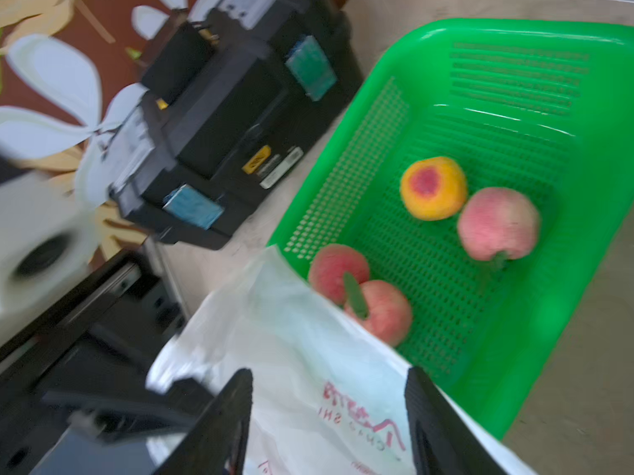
the yellow fruit near 433,179 left/right from fingers: right: 10.9 cm
fingertips to the yellow fruit near 433,179 along approach axis: 22.1 cm
